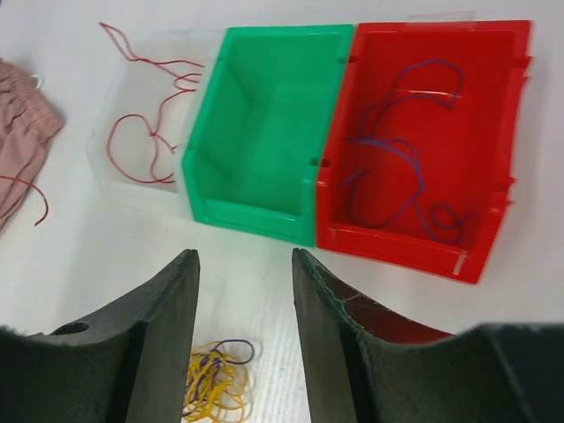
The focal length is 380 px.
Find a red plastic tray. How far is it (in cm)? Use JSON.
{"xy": [460, 138], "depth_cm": 32.4}
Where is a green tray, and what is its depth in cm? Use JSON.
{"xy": [250, 162], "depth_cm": 39.5}
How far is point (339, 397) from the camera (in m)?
0.071
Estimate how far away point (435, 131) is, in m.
0.333
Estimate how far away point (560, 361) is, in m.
0.032
